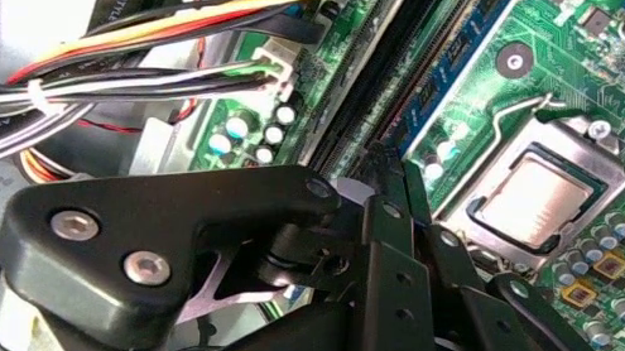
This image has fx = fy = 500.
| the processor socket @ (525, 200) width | 5.6 centimeters |
